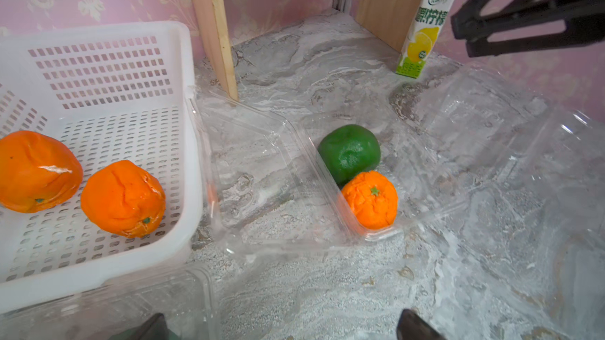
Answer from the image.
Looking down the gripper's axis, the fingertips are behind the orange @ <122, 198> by 12.9 centimeters.
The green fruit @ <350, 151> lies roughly 20.4 centimeters from the fingertips.
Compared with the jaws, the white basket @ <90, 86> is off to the left.
